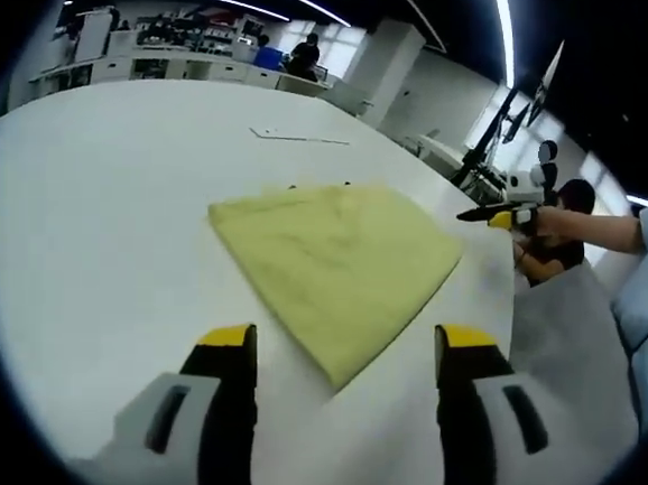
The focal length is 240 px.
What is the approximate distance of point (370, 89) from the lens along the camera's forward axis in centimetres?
356.3

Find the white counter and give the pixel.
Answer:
[98, 212]

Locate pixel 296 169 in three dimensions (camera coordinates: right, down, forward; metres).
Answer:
(-0.047, -0.120, 0.378)

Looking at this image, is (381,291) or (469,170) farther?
(469,170)

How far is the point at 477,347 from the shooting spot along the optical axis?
80 mm

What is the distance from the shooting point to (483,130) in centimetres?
341.0

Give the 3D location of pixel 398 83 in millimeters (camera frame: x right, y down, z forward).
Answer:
(1381, -3048, 3618)

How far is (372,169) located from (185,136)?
0.41m

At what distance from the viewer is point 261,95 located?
73.6 centimetres

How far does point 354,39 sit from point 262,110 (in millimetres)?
5533

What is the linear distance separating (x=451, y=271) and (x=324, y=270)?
0.22m

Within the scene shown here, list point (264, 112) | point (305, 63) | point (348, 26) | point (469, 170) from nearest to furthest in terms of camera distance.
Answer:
1. point (264, 112)
2. point (469, 170)
3. point (305, 63)
4. point (348, 26)

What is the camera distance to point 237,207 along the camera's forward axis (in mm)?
249

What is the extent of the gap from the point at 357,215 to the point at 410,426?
0.889ft

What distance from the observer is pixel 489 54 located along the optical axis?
91.55 inches

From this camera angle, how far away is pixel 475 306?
28.2 centimetres

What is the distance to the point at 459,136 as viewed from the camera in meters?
3.77

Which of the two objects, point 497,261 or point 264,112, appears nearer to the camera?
point 497,261
